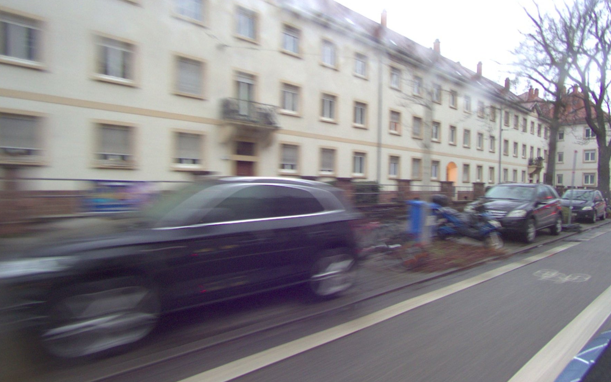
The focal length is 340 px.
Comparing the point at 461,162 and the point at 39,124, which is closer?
the point at 39,124

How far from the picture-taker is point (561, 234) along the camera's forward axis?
11.4 metres

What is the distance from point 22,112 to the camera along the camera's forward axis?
10986 mm

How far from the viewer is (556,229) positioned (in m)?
11.8

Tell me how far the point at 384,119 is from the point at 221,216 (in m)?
20.3

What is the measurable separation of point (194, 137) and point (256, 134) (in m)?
2.98

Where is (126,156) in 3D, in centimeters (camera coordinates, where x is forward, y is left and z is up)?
(1292, 672, 125)

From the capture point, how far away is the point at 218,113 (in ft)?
49.8

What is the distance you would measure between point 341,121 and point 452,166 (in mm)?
14247

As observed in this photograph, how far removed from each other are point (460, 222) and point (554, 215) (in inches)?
182

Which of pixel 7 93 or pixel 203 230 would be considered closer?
pixel 203 230

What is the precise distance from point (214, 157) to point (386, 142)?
484 inches

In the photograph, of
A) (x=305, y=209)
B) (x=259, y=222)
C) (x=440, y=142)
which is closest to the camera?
(x=259, y=222)

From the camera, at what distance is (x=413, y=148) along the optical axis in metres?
24.8

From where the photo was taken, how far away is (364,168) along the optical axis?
854 inches

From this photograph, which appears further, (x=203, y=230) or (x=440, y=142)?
(x=440, y=142)

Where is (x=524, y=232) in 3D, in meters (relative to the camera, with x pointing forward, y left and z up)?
(9.89, -6.39, -1.16)

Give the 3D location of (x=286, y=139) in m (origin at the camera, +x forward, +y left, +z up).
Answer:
(17.51, 1.00, 2.52)

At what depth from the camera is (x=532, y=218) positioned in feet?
32.5

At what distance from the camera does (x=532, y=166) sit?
4020cm

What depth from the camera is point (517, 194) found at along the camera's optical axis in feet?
39.5

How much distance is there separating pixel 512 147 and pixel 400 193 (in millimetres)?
29173

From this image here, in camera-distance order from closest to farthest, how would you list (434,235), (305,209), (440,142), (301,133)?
(305,209) → (434,235) → (301,133) → (440,142)
